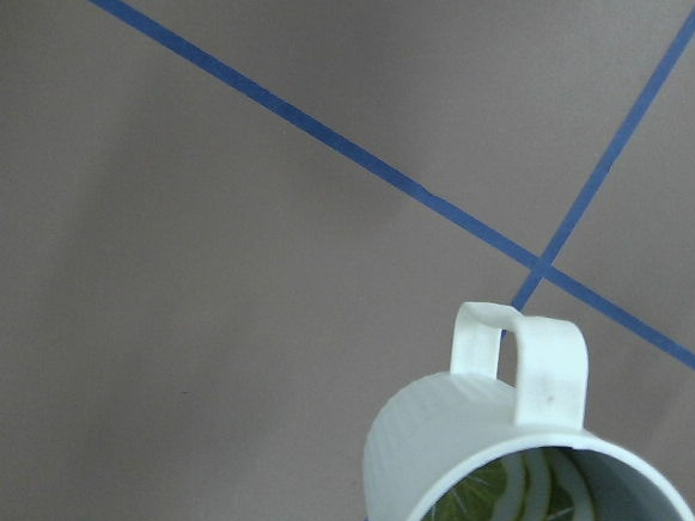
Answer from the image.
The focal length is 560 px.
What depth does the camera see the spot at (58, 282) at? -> It's about 14.4 in away.
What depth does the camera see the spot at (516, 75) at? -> It's about 14.4 in away.
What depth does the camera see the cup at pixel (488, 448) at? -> It's about 5.9 in away.
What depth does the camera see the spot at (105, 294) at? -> It's about 14.5 in away.
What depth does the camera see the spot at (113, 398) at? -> It's about 15.0 in away.
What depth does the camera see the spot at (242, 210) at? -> It's about 14.4 in away.
